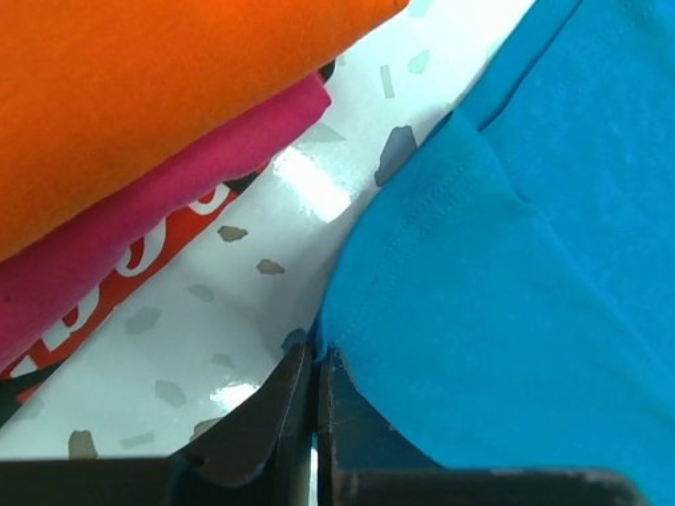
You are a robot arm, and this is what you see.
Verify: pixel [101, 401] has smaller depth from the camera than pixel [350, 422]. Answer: no
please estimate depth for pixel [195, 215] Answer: approximately 13.6 centimetres
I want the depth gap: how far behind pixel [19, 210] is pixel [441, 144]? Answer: approximately 9.4 centimetres
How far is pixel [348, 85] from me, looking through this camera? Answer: approximately 16.7 centimetres
